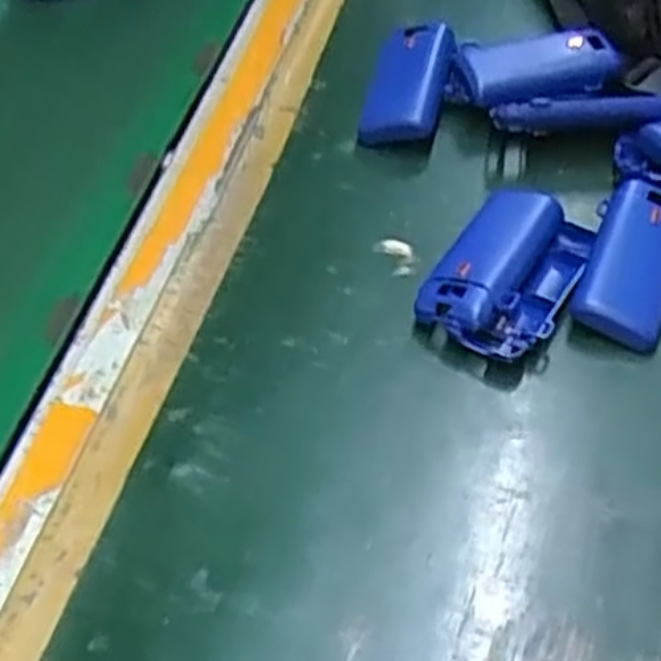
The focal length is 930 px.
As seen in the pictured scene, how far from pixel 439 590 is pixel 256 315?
0.538 feet

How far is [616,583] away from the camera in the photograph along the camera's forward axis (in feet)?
1.180

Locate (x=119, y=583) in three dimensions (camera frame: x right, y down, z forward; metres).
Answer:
(-0.083, 0.101, 0.383)

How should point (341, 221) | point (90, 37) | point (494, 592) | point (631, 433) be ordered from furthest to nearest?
point (90, 37) > point (341, 221) > point (631, 433) > point (494, 592)

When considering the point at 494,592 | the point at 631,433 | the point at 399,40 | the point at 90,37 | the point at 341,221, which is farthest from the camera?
the point at 90,37

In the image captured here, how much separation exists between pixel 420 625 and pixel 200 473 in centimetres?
11.7

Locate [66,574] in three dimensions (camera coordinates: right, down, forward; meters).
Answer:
(-0.105, 0.098, 0.385)

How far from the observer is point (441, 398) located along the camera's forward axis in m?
0.422

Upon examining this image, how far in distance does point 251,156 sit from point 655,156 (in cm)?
22.4

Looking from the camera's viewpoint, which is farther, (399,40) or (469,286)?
(399,40)

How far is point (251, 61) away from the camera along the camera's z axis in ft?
1.934

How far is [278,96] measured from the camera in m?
0.570

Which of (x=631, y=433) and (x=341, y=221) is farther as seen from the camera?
(x=341, y=221)

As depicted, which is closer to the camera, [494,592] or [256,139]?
[494,592]

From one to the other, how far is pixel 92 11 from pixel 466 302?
16.52 inches

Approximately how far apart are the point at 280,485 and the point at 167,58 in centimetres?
43.9

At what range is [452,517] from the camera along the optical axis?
15.15 inches

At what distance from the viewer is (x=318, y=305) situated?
0.462 metres

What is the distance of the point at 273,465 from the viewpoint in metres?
0.408

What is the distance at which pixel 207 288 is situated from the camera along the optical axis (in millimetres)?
475

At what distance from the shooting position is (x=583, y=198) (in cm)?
50.5

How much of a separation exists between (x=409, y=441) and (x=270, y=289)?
0.113 m

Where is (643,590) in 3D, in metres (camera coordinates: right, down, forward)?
(0.124, 0.103, 0.357)
